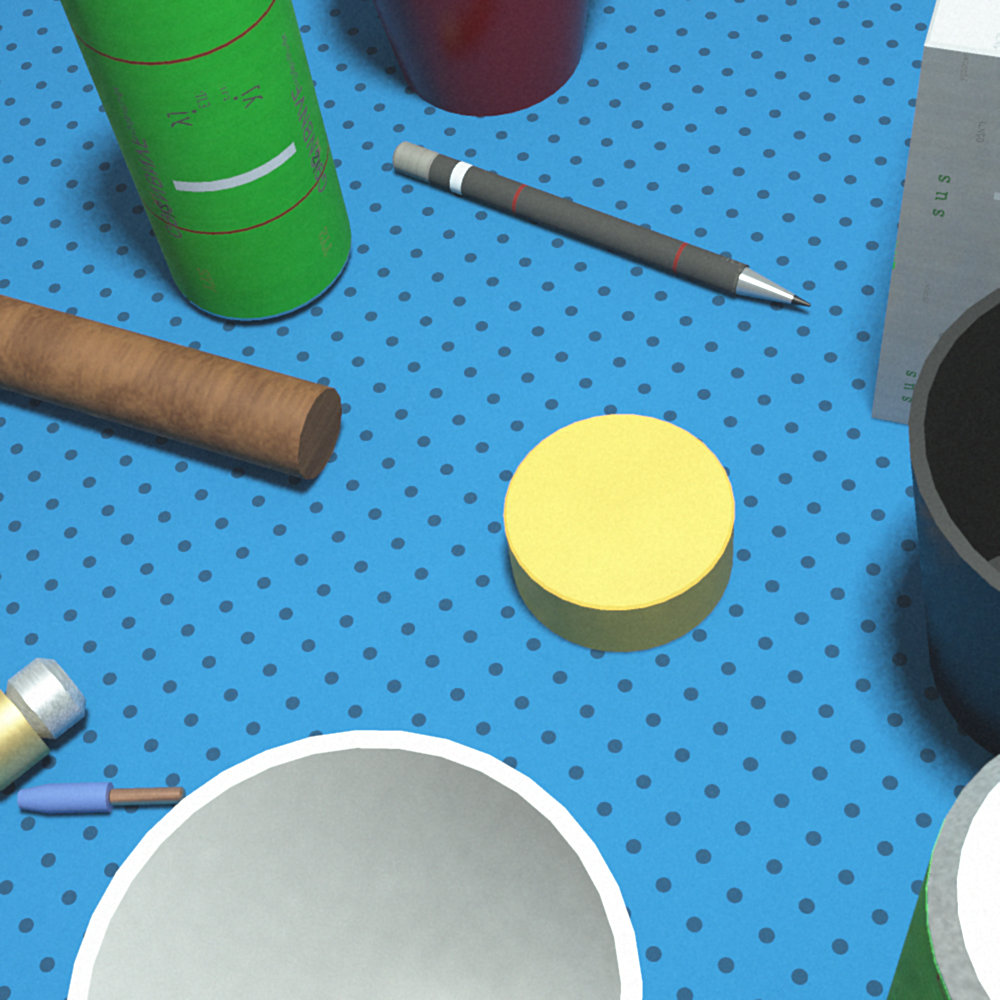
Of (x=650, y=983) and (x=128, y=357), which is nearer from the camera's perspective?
(x=650, y=983)

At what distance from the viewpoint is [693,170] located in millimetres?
499

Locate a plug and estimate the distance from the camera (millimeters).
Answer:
(93,797), 404 millimeters

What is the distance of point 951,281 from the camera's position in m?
0.39

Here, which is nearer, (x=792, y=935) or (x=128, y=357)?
(x=792, y=935)

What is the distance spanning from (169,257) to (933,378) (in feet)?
0.74

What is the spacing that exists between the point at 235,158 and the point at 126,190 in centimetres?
10.1

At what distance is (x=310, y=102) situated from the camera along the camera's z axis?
44.1 cm

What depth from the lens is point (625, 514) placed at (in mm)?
412

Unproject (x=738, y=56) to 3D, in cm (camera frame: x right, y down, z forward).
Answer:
(7.3, -13.5, 52.2)

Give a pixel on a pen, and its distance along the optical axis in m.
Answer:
[589,224], 0.481 m

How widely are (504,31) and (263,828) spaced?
26.8cm

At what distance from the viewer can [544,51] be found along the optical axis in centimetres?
50.0

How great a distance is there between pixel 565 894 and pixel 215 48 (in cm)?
21.7

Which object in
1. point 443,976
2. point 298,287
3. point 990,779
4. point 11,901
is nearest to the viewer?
point 990,779

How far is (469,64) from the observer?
1.629 ft

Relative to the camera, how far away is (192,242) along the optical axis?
455 millimetres

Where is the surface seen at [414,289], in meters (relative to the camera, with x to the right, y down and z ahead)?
(-0.024, -0.060, 0.486)

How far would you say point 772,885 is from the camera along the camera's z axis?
0.38 metres
